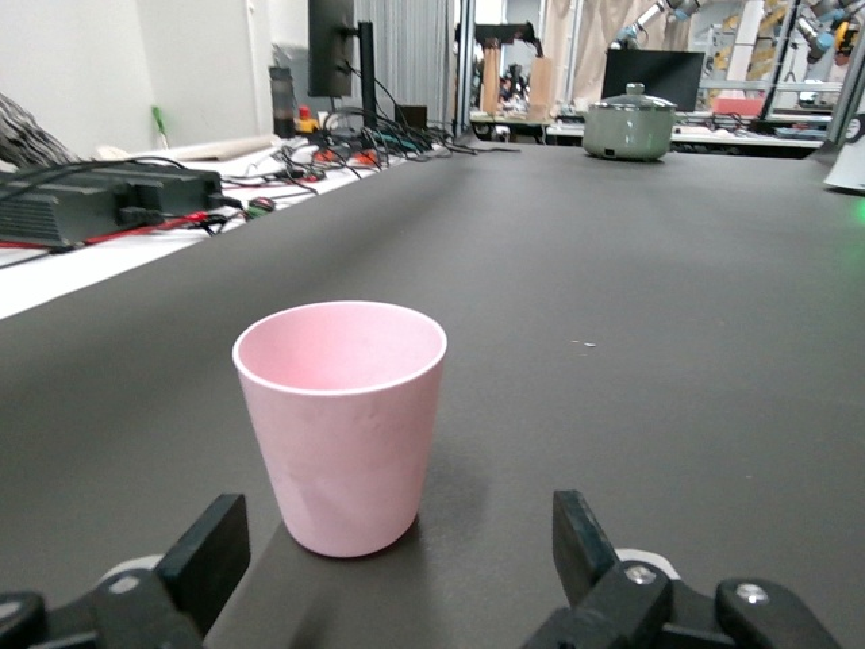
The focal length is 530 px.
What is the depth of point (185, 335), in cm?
38.1
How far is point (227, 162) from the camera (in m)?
1.241
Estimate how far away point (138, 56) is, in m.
2.599
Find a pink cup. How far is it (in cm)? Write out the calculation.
Location: (341, 377)
Edge pixels: (326, 303), (396, 538)
Span in pixels = sqrt((396 - 326)^2 + (538 - 303)^2) = 245 px
True span: about 10.1 cm
Distance from the camera = focal length * true span / span in pixels = 530 * 10.1 / 245 = 21.8 cm
